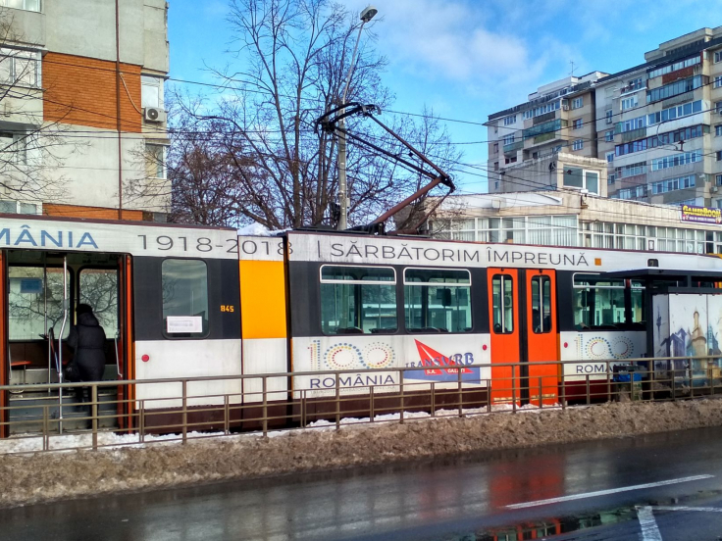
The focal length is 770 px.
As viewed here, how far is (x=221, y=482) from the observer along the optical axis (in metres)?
9.32

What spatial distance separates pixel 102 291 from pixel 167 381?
4.61m

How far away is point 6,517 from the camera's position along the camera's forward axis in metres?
7.68

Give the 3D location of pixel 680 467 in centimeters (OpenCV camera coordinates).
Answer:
(426, 262, 1019)

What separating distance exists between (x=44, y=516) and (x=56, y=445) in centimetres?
192

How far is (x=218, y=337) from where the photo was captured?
11682 millimetres

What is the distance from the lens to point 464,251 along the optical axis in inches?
561

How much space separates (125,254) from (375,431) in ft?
14.5

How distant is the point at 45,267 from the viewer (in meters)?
12.4

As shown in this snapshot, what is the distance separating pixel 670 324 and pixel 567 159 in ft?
131

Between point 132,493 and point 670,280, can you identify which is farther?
point 670,280

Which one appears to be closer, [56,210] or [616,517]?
[616,517]

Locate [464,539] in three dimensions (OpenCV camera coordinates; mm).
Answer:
(914, 2379, 6775)

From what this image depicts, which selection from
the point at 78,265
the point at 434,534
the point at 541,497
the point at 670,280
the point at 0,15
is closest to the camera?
the point at 434,534

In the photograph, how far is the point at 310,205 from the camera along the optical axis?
2360 centimetres

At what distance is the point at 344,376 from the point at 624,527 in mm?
6263

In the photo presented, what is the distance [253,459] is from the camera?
980cm

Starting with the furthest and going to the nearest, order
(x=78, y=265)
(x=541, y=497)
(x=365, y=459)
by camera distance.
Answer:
(x=78, y=265) → (x=365, y=459) → (x=541, y=497)

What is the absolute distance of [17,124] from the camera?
82.1 ft

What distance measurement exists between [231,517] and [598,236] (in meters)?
44.2

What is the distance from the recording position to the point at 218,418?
11.8 m

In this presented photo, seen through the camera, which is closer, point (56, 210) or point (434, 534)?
point (434, 534)

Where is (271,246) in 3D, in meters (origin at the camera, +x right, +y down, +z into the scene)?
(-1.43, -0.38, 12.30)
